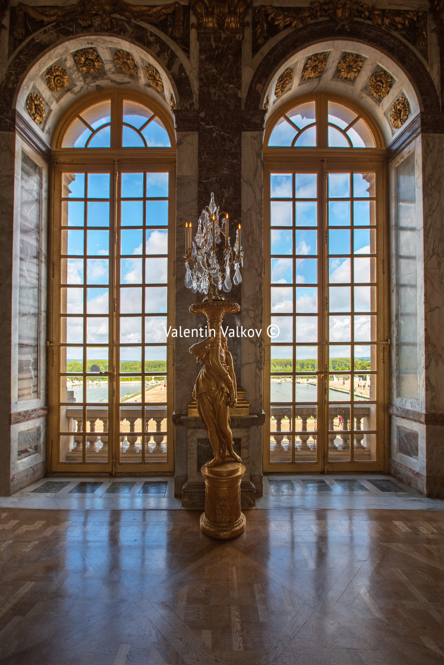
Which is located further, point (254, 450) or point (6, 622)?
point (254, 450)

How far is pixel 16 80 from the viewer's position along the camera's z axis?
4188 mm

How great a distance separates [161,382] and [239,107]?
10.9 ft

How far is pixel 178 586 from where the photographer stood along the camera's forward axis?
247 cm

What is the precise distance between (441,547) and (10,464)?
4189mm

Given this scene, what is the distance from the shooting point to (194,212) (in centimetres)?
405

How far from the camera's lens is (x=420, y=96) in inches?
167

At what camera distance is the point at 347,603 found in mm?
2301

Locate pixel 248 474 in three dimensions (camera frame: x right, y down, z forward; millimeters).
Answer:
(266, 1441, 3795)

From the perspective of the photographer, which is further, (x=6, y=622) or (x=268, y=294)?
(x=268, y=294)

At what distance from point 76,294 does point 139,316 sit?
0.89 meters

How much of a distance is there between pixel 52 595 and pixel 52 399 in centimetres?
273

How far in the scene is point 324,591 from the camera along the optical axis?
242 centimetres

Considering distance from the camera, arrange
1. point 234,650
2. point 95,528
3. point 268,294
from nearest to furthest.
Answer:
1. point 234,650
2. point 95,528
3. point 268,294

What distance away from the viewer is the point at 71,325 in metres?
4.86

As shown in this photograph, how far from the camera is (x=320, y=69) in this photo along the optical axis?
178 inches

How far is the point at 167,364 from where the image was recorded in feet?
15.7

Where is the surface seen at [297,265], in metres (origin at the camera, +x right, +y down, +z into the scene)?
(0.98, -0.88, 4.85)

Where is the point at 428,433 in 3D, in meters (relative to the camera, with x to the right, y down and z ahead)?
(2.25, 1.10, 4.07)

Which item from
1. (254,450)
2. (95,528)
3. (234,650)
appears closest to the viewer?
(234,650)

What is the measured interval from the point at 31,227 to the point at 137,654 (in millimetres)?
4328

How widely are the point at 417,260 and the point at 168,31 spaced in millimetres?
3786

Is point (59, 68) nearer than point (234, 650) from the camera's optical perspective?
No
